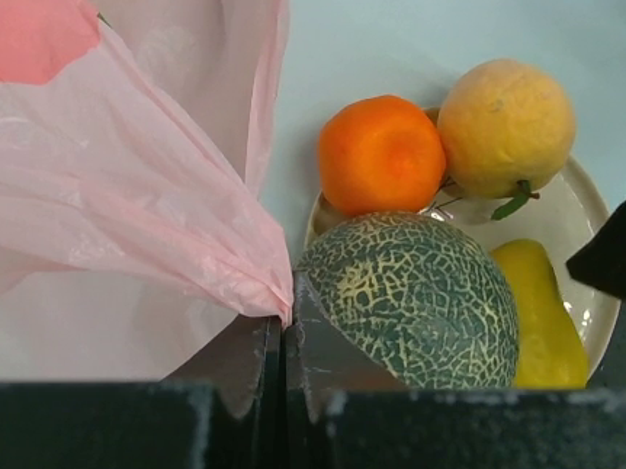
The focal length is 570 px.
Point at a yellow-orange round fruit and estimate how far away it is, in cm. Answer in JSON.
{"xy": [506, 128], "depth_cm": 30.1}
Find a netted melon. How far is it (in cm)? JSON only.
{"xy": [416, 299], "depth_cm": 23.8}
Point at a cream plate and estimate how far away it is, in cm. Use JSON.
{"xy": [578, 228], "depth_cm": 37.9}
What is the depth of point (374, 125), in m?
0.304
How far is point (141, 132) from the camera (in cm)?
15.2
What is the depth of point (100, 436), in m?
0.033
